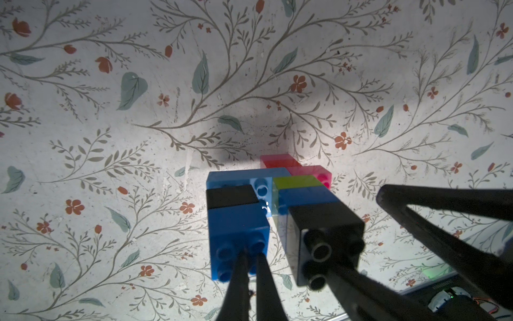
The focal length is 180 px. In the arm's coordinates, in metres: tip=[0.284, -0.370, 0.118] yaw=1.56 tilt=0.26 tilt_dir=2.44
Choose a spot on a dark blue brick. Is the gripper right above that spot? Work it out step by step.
Dark blue brick: pixel (238, 230)
Going straight down, the gripper lands at: (240, 184)
Gap right in the image: about -0.008 m
Gap up in the image: about 0.021 m, ignoring height (the point only appears below the landing spot because of the viewpoint)
Image right, in the arm's axes = (cos(yaw), sin(yaw)) = (cos(1.56), sin(1.56)) = (0.011, 1.000)
Image up, in the arm's axes = (-sin(yaw), cos(yaw)) = (-1.000, 0.011)
Move = gap right * image right + gap up * image up = -0.008 * (0.011, 1.000) + 0.021 * (-1.000, 0.011) = (-0.021, -0.008) m
Target = tip + move = (0.284, -0.370) + (-0.021, -0.008) = (0.263, -0.378) m
Distance to move = sqrt((-0.021)^2 + (-0.008)^2) = 0.022 m
Lined up (within 0.02 m)? 0.022 >= 0.02, so no
